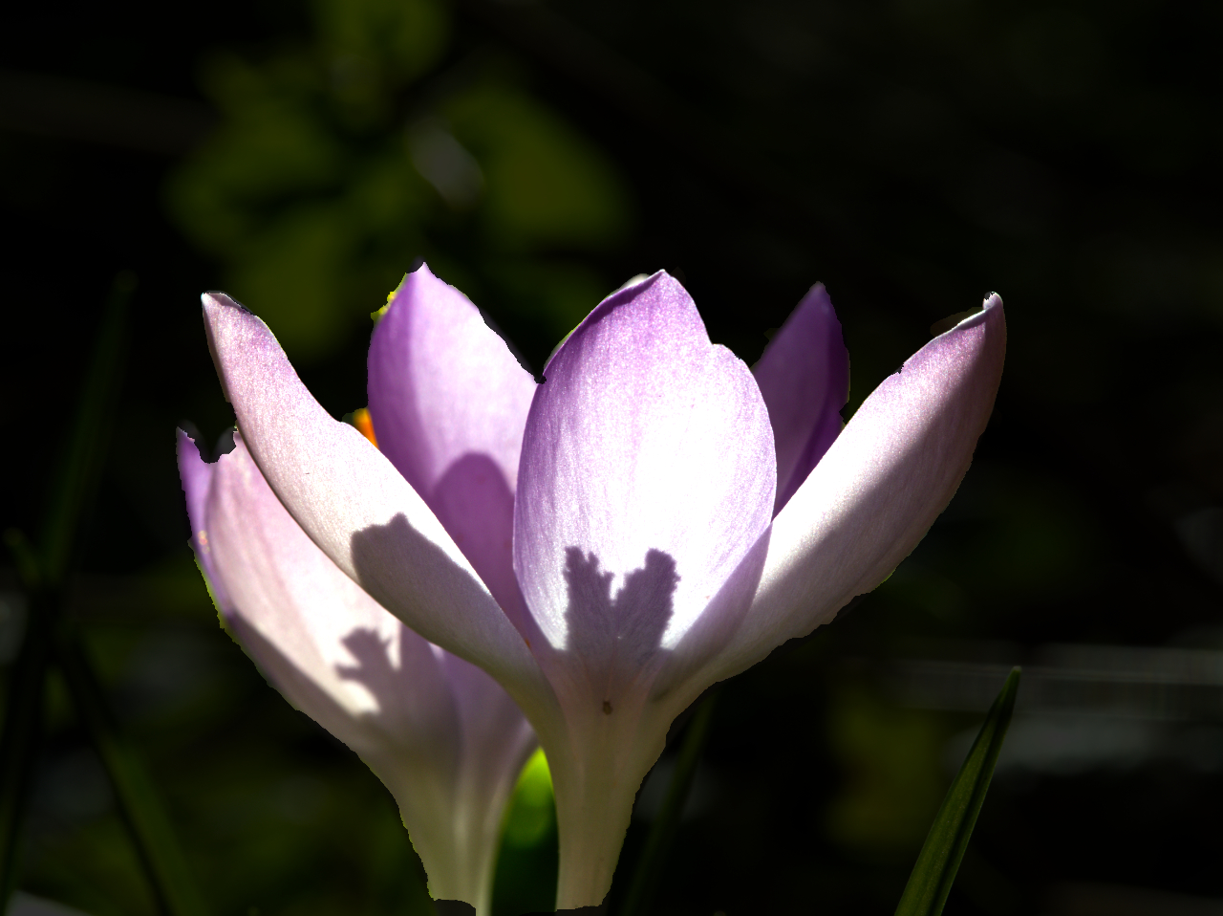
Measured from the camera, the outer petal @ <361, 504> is 11.1 centimeters away.
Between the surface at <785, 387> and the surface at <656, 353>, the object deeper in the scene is the surface at <785, 387>.
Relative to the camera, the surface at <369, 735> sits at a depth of 12.6 centimeters.
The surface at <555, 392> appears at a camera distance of 11.3 centimeters.
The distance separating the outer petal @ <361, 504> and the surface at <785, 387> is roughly 4.0 centimeters.
